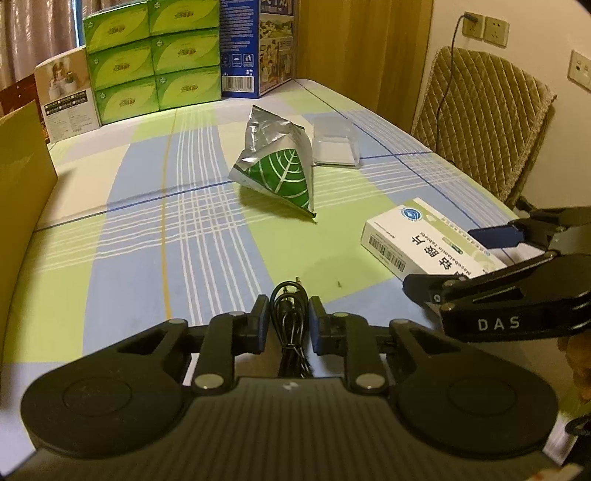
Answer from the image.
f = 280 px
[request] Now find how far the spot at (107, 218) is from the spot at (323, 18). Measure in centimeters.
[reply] My estimate is 69.4 cm.
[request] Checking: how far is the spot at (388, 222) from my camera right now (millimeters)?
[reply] Around 200 mm.
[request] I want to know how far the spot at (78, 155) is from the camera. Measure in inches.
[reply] 13.4 in or so.
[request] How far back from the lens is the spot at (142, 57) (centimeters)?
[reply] Looks like 37.4 cm.
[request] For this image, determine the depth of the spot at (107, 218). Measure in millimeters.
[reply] I'd say 232 mm.
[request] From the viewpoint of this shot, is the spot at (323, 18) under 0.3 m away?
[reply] nope
